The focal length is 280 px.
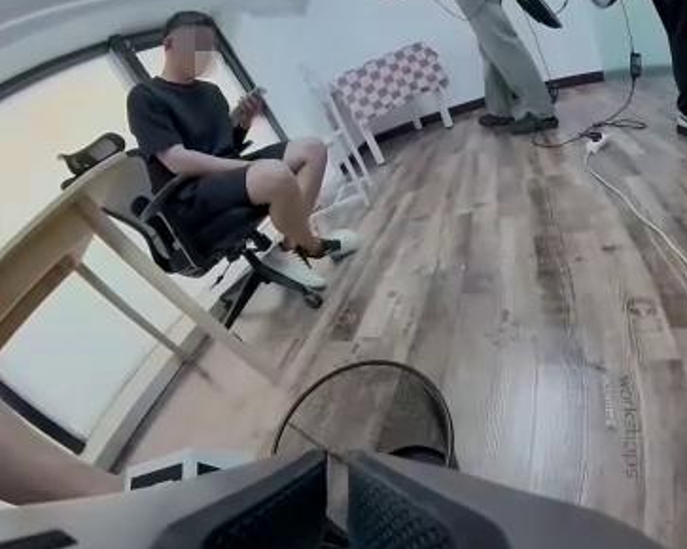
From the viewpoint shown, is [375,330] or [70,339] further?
[70,339]

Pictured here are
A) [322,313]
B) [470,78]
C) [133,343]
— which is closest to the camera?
[322,313]

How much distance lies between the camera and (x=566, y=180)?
3.138 feet

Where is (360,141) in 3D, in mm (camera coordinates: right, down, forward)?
(175, -1363, 2832)

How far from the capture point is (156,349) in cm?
133.8

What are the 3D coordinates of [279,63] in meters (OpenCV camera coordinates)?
(-0.531, -1.826, 2.187)

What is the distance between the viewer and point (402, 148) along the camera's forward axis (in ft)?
8.085

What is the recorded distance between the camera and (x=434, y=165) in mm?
1725

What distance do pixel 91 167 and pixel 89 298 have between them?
0.655 m

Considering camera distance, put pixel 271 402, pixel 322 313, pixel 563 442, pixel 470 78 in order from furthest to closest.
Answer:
pixel 470 78 > pixel 322 313 > pixel 271 402 > pixel 563 442

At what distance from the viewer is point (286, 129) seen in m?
2.363

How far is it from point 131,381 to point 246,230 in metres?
1.062

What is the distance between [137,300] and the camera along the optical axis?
135.8 cm

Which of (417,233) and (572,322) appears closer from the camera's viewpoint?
(572,322)

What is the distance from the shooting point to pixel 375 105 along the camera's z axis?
207.0cm

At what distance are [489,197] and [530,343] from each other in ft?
2.493

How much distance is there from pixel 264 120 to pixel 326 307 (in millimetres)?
1998

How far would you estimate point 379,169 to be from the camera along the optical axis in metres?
2.228

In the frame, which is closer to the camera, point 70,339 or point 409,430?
point 409,430

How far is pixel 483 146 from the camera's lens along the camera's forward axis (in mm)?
1631

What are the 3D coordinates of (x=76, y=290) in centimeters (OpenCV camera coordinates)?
(-134.8, 3.7, 112.6)

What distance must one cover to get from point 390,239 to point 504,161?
758mm

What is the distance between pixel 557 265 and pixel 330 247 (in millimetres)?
835
